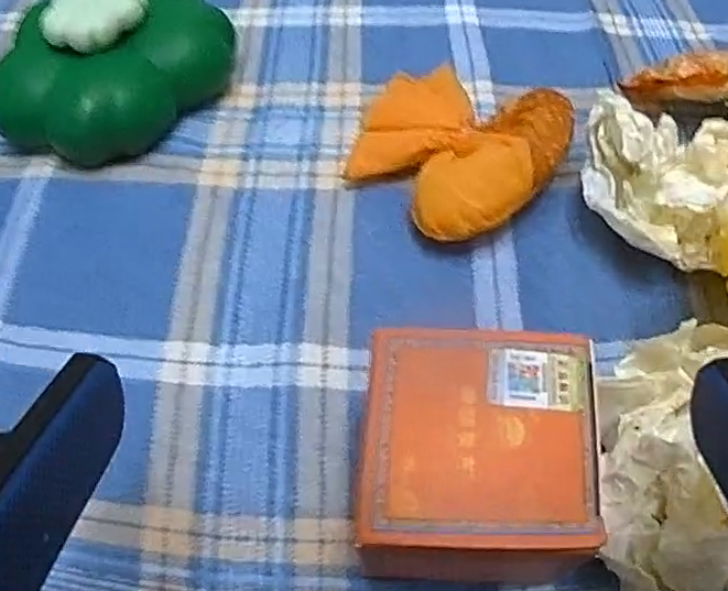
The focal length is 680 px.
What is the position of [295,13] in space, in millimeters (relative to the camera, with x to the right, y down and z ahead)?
(-29, -114, 258)

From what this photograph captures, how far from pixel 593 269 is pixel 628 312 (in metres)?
0.017

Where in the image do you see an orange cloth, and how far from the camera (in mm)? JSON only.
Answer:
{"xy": [464, 155], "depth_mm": 187}

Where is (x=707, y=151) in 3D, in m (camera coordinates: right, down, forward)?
(0.098, -0.038, 0.173)

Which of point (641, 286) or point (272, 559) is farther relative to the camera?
point (641, 286)

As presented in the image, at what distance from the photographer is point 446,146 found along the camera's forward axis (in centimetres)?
19.9

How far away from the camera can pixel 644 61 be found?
24.3 cm

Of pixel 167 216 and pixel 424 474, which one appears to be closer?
pixel 424 474

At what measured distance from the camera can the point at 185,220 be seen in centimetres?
20.5

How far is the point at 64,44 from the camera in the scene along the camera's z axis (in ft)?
0.670

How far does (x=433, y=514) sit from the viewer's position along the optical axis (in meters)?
0.113

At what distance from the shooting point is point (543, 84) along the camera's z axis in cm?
23.5

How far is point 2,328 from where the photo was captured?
0.185 meters

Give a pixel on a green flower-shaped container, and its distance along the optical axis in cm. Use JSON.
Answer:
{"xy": [112, 77], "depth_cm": 20.3}

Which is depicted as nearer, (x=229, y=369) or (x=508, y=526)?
(x=508, y=526)

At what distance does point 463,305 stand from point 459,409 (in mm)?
71

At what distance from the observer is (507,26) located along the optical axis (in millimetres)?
252

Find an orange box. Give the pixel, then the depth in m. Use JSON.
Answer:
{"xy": [476, 450], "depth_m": 0.118}

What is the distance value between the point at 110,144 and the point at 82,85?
2.2cm

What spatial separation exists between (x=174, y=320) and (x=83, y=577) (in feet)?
0.254

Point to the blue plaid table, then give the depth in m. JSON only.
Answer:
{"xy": [223, 274], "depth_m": 0.196}
